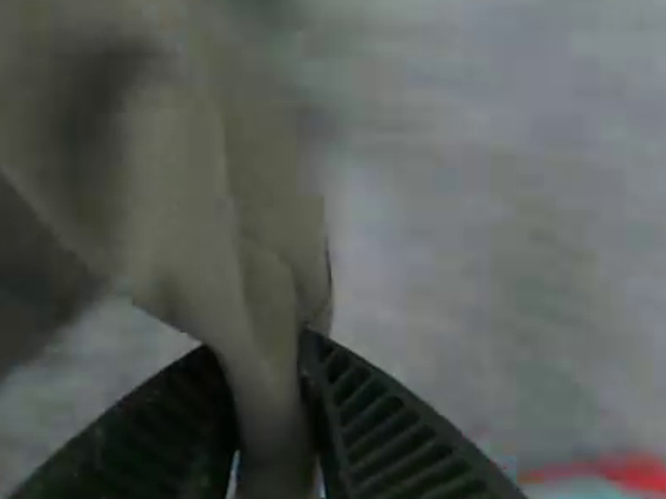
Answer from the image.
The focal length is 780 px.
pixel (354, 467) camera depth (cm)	10
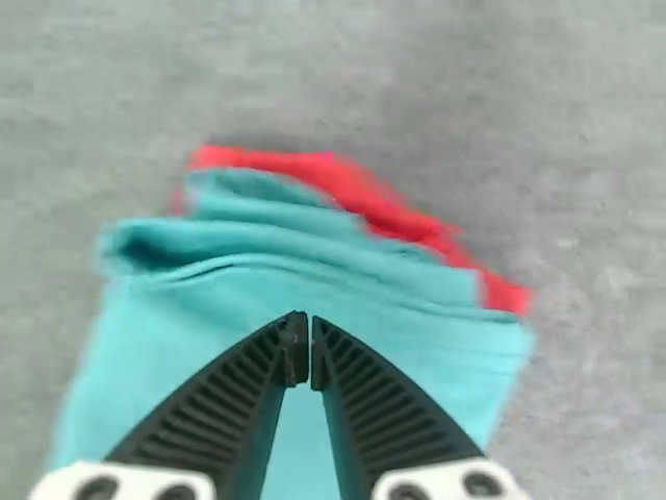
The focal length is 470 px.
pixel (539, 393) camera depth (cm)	24
